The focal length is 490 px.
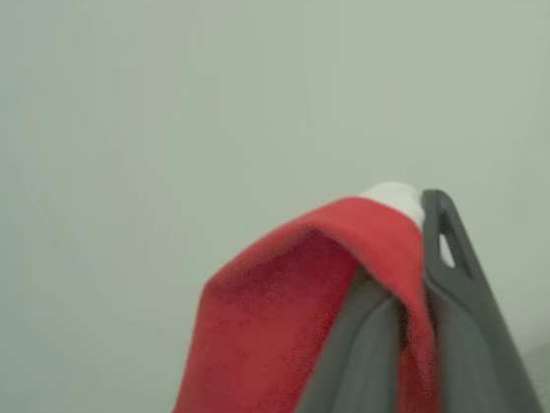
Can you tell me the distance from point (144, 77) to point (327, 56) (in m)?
0.138

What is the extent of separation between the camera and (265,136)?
0.413 meters

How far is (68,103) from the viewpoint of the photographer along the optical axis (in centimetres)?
39.7

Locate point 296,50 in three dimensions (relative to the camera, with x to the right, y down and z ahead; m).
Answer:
(0.017, -0.124, 0.393)

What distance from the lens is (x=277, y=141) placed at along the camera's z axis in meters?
0.413

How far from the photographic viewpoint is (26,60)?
1.272ft

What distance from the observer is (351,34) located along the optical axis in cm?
38.8

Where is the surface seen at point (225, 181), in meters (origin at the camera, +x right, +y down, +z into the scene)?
(-0.037, -0.021, 0.415)

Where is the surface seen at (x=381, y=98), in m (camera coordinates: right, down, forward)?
(0.089, -0.091, 0.403)

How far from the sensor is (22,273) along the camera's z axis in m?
0.418

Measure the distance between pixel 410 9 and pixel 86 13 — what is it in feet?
0.795

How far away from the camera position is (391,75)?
398 mm

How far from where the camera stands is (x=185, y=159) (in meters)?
0.412

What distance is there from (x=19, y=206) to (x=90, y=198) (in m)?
0.047

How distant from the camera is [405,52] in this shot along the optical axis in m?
0.392

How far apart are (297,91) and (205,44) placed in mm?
77

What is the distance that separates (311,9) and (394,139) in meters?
0.124

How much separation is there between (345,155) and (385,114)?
0.050 m
